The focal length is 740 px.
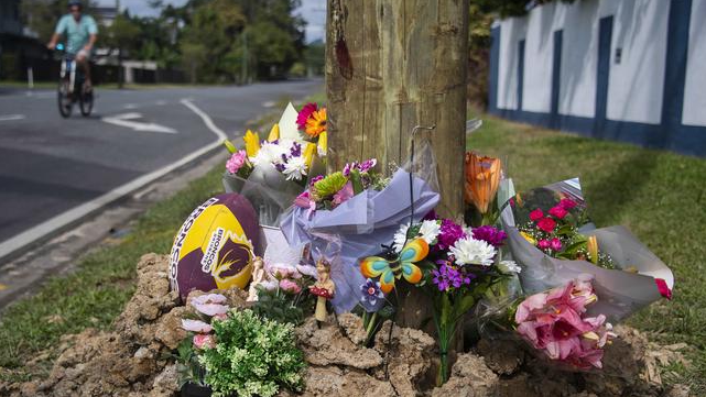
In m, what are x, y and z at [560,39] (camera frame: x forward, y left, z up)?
(13.86, -3.87, 2.99)

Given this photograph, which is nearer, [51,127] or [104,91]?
[51,127]

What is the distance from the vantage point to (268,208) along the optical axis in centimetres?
326

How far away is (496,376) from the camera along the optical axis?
8.21ft

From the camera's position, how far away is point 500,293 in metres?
2.63

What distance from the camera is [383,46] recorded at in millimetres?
2560

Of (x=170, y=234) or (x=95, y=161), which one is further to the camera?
(x=95, y=161)

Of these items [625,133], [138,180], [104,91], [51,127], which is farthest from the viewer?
[104,91]

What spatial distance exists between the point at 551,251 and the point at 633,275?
331 millimetres

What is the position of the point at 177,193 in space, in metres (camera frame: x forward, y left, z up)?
(7.91, 1.87, 0.06)

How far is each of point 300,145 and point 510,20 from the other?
1516cm

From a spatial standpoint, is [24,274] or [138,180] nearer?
[24,274]

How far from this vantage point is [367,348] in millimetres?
2569

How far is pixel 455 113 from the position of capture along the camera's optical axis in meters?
2.61

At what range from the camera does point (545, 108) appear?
14607mm

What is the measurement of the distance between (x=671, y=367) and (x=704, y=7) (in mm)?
6328

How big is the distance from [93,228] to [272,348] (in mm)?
4445

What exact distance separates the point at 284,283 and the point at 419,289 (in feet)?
1.62

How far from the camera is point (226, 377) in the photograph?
2445 mm

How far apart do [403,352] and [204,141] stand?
1117cm

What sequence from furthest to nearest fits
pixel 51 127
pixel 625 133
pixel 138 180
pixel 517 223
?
pixel 51 127 → pixel 625 133 → pixel 138 180 → pixel 517 223

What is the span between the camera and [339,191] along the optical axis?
2656mm

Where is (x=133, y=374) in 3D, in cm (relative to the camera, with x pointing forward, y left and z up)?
(273, 81, -65)
